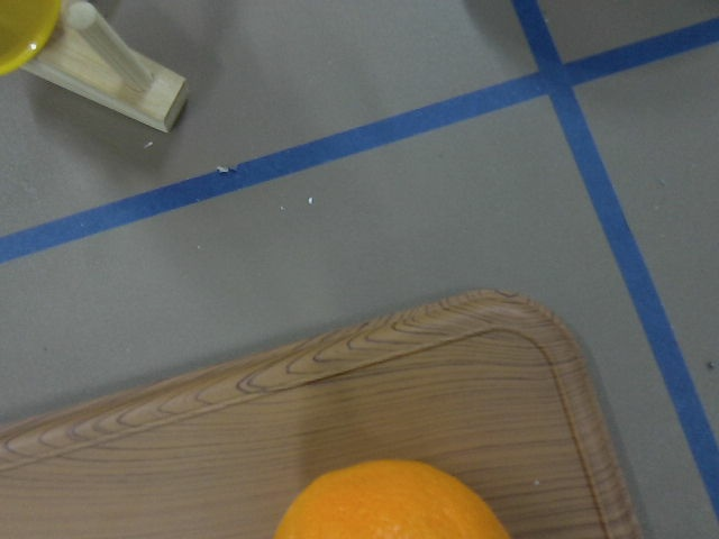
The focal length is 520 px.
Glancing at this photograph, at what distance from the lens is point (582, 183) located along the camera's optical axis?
0.658ft

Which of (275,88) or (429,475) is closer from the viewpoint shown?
(429,475)

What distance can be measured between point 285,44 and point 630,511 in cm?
21.2

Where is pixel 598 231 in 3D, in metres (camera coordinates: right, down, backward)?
(0.091, -0.015, -0.198)

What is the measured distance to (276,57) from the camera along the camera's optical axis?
208 millimetres

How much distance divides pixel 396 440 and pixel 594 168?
0.13 m

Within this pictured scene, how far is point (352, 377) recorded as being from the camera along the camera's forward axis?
17.9cm

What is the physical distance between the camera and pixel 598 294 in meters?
0.20

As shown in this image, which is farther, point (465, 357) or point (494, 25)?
point (494, 25)

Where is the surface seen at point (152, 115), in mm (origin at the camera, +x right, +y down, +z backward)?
(-75, -57, -189)

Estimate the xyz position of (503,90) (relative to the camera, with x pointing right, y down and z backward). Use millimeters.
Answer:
(57, -72, -206)

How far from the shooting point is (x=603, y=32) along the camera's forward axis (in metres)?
0.21

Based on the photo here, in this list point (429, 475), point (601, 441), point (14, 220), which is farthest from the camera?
point (14, 220)

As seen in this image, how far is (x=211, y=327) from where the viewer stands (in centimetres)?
19.3

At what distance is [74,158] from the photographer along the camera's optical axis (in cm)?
20.3

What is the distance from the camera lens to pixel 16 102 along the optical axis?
8.11 inches

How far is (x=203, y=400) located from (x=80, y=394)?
50mm

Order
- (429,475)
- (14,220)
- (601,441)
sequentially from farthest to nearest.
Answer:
(14,220) → (601,441) → (429,475)

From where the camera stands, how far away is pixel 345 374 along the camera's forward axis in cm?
17.9

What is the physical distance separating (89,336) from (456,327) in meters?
0.14

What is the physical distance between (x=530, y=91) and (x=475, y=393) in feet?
0.39

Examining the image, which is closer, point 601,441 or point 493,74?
point 601,441

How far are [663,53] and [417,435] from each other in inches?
7.01
